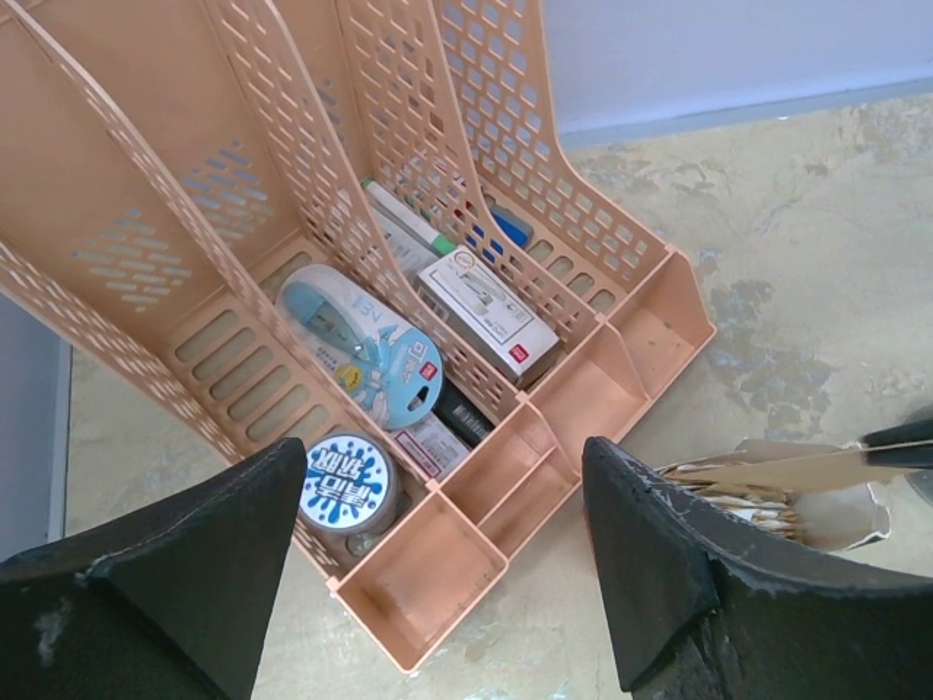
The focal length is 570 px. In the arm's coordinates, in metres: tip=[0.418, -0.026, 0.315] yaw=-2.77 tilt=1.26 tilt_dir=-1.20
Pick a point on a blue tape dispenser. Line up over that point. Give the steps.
Blue tape dispenser: pixel (376, 356)
Going straight down, the gripper lands at: (457, 554)
Error right in the image ~ -0.063 m
Error up in the image ~ 0.142 m
Image right, in the arm's axes = (cos(yaw), sin(yaw)) = (cos(-2.77), sin(-2.77)) = (-0.932, -0.363)
Image up, in the arm's axes = (-sin(yaw), cos(yaw)) = (0.363, -0.932)
Move = error right * image right + error up * image up = -0.063 * (-0.932, -0.363) + 0.142 * (0.363, -0.932) = (0.110, -0.109) m
New position = tip + move = (0.418, -0.026) + (0.110, -0.109) = (0.528, -0.135) m
Distance to move = sqrt(0.110**2 + (-0.109)**2) = 0.155 m
Lined up before the move (within 0.02 m)? 0.155 >= 0.02, so no
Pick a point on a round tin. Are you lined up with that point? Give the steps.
Round tin: pixel (352, 481)
Going straight down, the gripper lands at: (457, 554)
Error right in the image ~ -0.066 m
Error up in the image ~ 0.037 m
Image right, in the arm's axes = (cos(yaw), sin(yaw)) = (cos(-2.77), sin(-2.77)) = (-0.932, -0.363)
Image up, in the arm's axes = (-sin(yaw), cos(yaw)) = (0.363, -0.932)
Move = error right * image right + error up * image up = -0.066 * (-0.932, -0.363) + 0.037 * (0.363, -0.932) = (0.075, -0.011) m
New position = tip + move = (0.418, -0.026) + (0.075, -0.011) = (0.493, -0.037) m
Distance to move = sqrt(0.075**2 + (-0.011)**2) = 0.076 m
Lined up (within 0.02 m)? 0.076 >= 0.02, so no
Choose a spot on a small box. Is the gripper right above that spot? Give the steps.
Small box: pixel (458, 288)
Going straight down, the gripper lands at: (457, 554)
Error right in the image ~ 0.000 m
Error up in the image ~ 0.188 m
Image right, in the arm's axes = (cos(yaw), sin(yaw)) = (cos(-2.77), sin(-2.77)) = (-0.932, -0.363)
Image up, in the arm's axes = (-sin(yaw), cos(yaw)) = (0.363, -0.932)
Move = error right * image right + error up * image up = 0.000 * (-0.932, -0.363) + 0.188 * (0.363, -0.932) = (0.068, -0.175) m
New position = tip + move = (0.418, -0.026) + (0.068, -0.175) = (0.486, -0.201) m
Distance to move = sqrt(0.068**2 + (-0.175)**2) = 0.188 m
Lined up (within 0.02 m)? 0.188 >= 0.02, so no
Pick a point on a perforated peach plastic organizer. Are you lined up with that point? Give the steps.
Perforated peach plastic organizer: pixel (190, 142)
Going straight down, the gripper lands at: (457, 554)
Error right in the image ~ -0.166 m
Error up in the image ~ 0.228 m
Image right, in the arm's axes = (cos(yaw), sin(yaw)) = (cos(-2.77), sin(-2.77)) = (-0.932, -0.363)
Image up, in the arm's axes = (-sin(yaw), cos(yaw)) = (0.363, -0.932)
Move = error right * image right + error up * image up = -0.166 * (-0.932, -0.363) + 0.228 * (0.363, -0.932) = (0.237, -0.152) m
New position = tip + move = (0.418, -0.026) + (0.237, -0.152) = (0.655, -0.178) m
Distance to move = sqrt(0.237**2 + (-0.152)**2) = 0.282 m
Lined up (within 0.02 m)? 0.282 >= 0.02, so no
